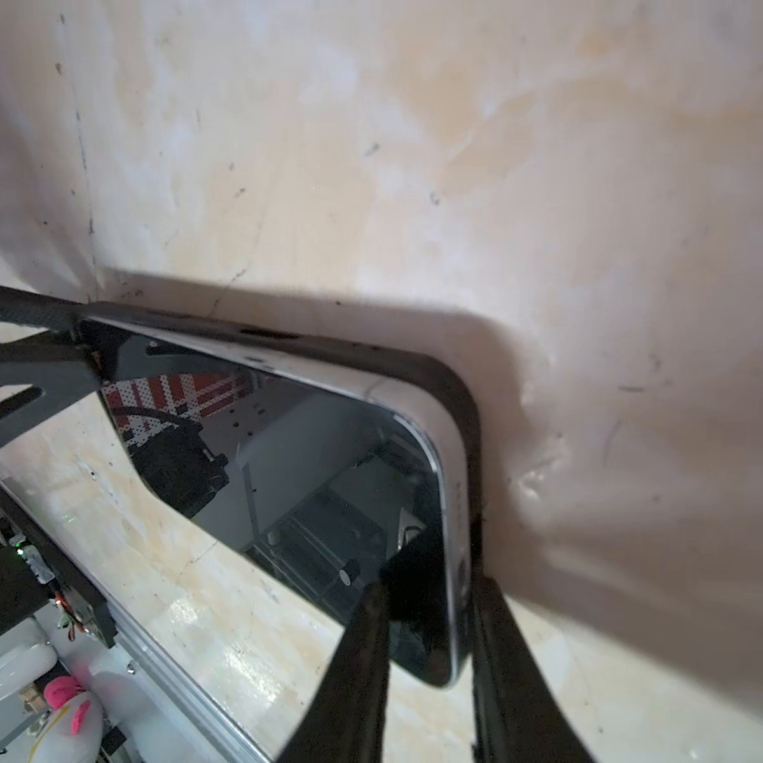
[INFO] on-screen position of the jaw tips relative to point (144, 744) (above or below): above
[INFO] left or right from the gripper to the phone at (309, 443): left
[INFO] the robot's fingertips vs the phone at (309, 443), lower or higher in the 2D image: lower
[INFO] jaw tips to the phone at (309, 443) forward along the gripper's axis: 0.5 inches
